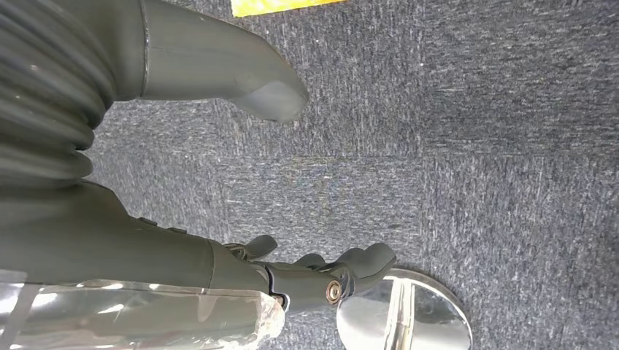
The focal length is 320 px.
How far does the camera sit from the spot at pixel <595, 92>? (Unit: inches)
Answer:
19.6 in
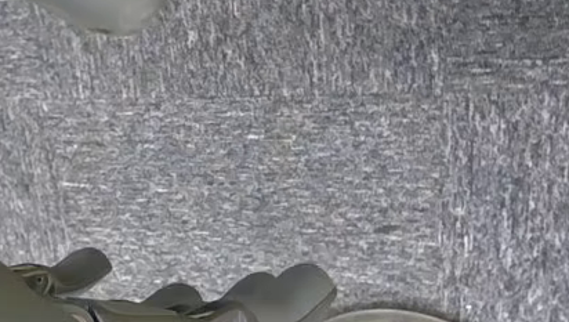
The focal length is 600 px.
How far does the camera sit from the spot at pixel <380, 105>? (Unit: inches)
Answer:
25.9 in
